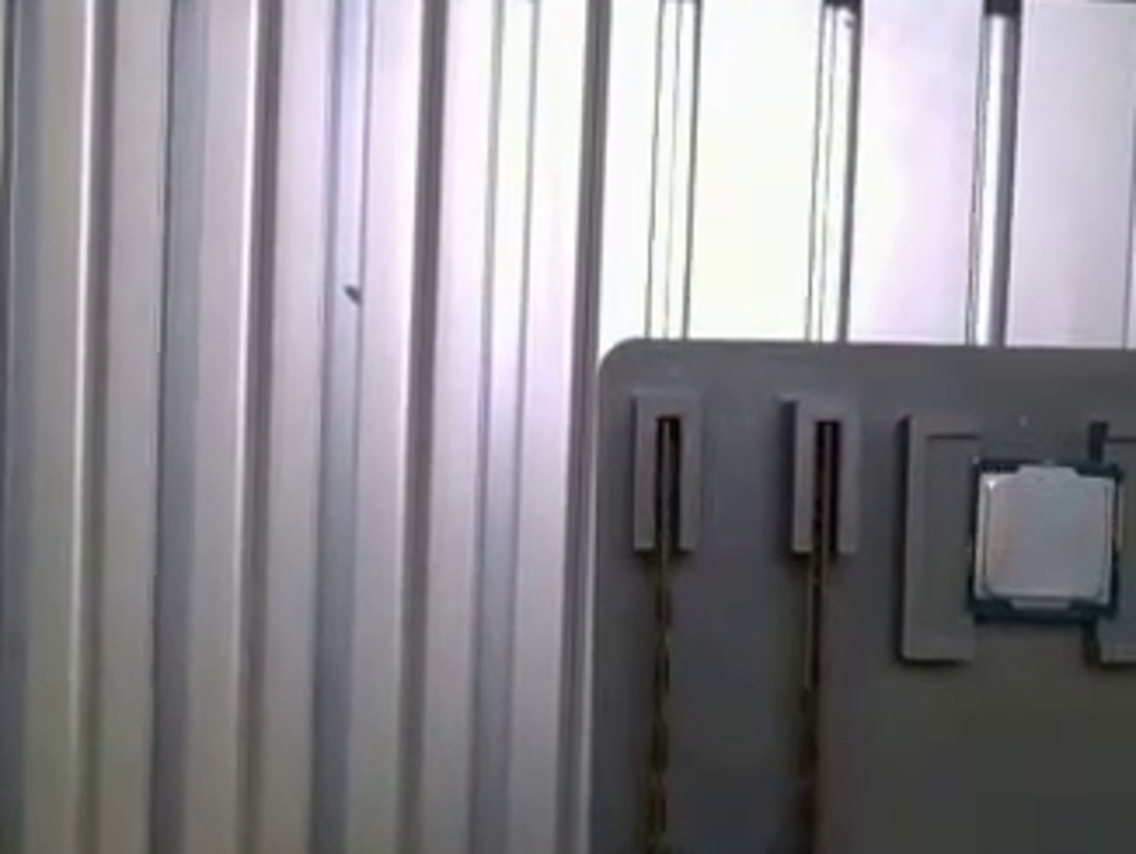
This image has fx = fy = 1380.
- distance camera to the square silver processor chip @ (1047, 521): 32 cm
- the square silver processor chip @ (1047, 521) width across: 3 cm
